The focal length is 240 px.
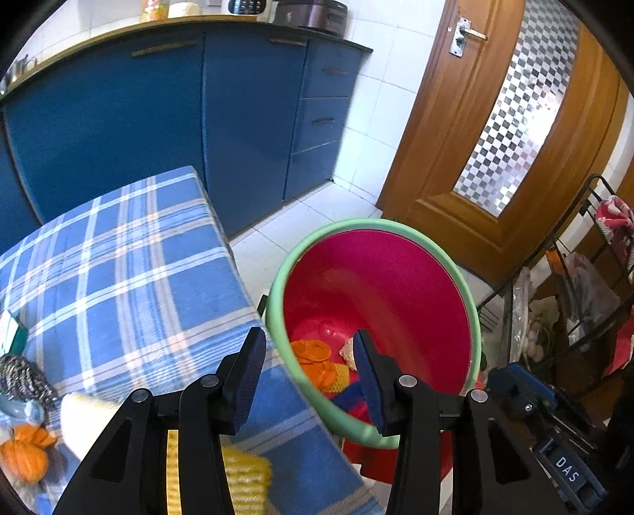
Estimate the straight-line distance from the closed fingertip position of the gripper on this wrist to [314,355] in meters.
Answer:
0.266

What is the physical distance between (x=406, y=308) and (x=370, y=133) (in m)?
0.994

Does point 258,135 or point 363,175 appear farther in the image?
point 363,175

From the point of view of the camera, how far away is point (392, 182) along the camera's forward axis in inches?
40.22

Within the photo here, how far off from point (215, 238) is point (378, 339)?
1.118 feet

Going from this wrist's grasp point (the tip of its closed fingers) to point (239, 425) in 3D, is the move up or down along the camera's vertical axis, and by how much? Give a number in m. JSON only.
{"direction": "down", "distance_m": 0.018}

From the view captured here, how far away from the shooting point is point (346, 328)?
448mm

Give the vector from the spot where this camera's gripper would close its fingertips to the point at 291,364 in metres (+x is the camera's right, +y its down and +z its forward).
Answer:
(-0.014, 0.032, 0.034)

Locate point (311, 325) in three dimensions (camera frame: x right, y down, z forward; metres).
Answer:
(-0.001, 0.101, 0.445)

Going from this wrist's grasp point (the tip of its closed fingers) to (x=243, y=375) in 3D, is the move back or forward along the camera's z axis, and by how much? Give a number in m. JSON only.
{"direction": "back", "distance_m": 0.050}

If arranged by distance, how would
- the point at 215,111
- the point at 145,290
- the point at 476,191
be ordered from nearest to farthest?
the point at 145,290 < the point at 215,111 < the point at 476,191

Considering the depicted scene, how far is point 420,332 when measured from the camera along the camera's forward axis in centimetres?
33.8

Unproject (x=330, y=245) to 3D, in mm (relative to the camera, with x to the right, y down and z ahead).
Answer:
(21, -29, 281)

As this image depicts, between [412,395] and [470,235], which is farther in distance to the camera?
[470,235]

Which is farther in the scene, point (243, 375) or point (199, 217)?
point (199, 217)

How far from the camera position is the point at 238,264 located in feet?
2.914

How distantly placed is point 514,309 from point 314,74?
1.003 meters

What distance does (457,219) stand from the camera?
0.929 metres

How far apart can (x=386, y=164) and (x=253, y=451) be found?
1.226 m

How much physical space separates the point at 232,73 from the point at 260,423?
2.317 feet

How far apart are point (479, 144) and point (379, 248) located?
0.813m

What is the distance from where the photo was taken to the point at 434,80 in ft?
1.984

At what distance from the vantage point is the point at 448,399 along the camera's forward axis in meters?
0.069

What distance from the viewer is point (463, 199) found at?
86.1cm

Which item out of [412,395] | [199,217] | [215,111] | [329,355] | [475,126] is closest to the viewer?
[412,395]

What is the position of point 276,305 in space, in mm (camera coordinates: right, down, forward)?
(-29, 29, 198)

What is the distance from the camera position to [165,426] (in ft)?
0.205
